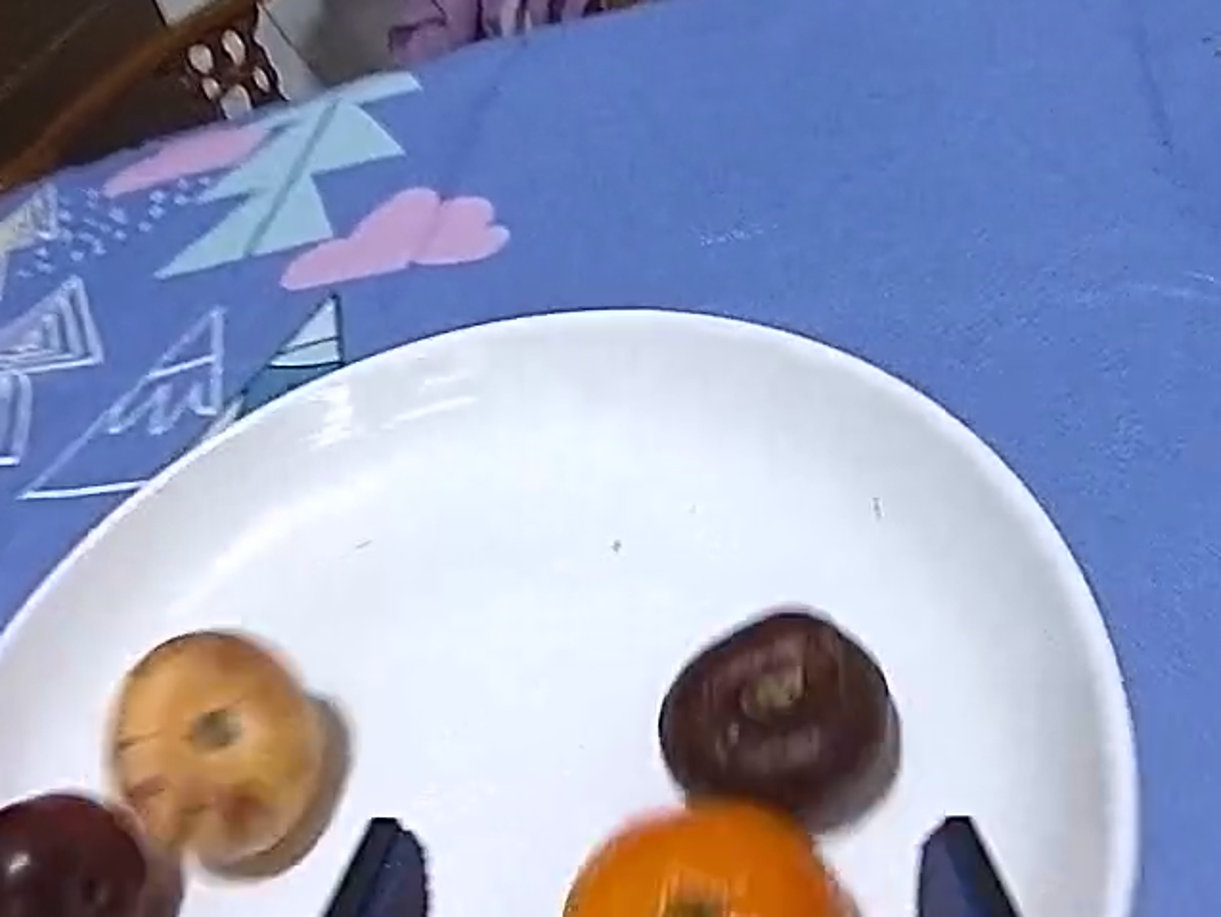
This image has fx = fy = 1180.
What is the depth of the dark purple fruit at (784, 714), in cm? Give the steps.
Physical span ~ 4.2 cm
Edges: (672, 683), (899, 747)
Span in the image = sqrt((899 - 672)**2 + (747 - 683)**2) = 236 px
Distance = focal length * physical span / span in the image = 1180 * 4.2 / 236 = 21.0 cm
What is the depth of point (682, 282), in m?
0.342
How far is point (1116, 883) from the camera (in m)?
0.159
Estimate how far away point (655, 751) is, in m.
0.231
